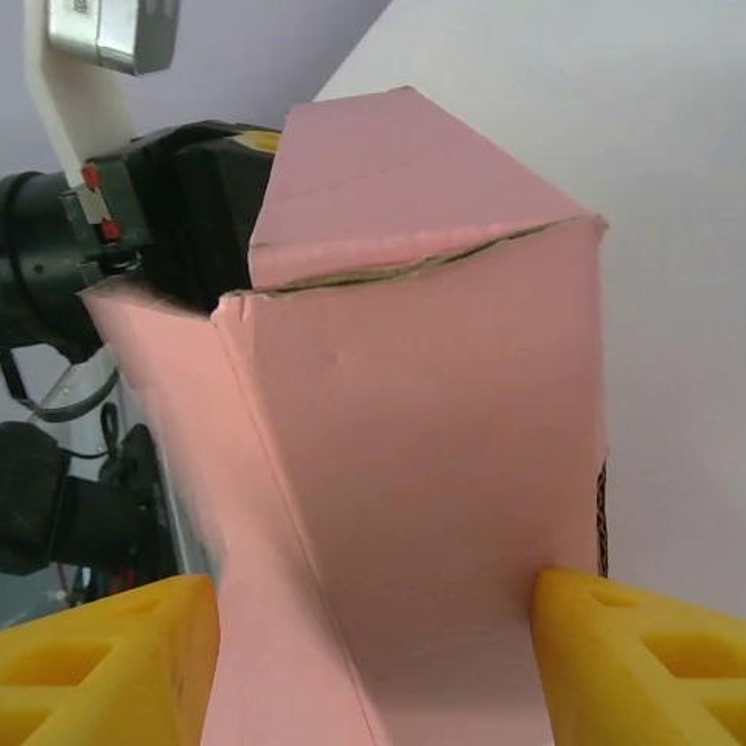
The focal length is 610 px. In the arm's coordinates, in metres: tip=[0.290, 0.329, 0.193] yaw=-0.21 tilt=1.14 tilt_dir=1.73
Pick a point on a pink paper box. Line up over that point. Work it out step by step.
Pink paper box: at (379, 418)
Going straight down, the gripper lands at: (378, 602)
Offset right in the image ~ 0.017 m
Offset up in the image ~ 0.017 m
Image right, in the arm's axes = (cos(yaw), sin(yaw)) = (cos(-0.21), sin(-0.21)) = (0.978, -0.208)
Image up, in the arm's axes = (-sin(yaw), cos(yaw)) = (0.208, 0.978)
Move = offset right * image right + offset up * image up = 0.017 * (0.978, -0.208) + 0.017 * (0.208, 0.978) = (0.020, 0.013) m
Goal = tip + move = (0.290, 0.329) + (0.020, 0.013) = (0.310, 0.342) m
Distance to move = sqrt(0.020**2 + 0.013**2) = 0.024 m
Lined up before the move (within 0.02 m)? 0.024 >= 0.02, so no
